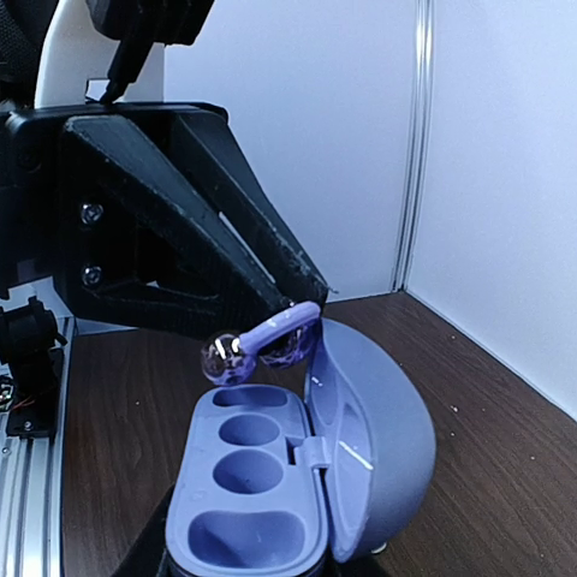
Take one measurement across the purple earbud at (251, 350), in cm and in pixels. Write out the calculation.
Real size: about 2.9 cm
Opposite edges: (202, 370), (318, 325)
Size in pixels = sqrt((318 - 202)^2 + (370 - 325)^2) = 124 px
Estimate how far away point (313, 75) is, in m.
0.676
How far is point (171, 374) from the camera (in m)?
0.594
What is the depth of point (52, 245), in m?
0.131
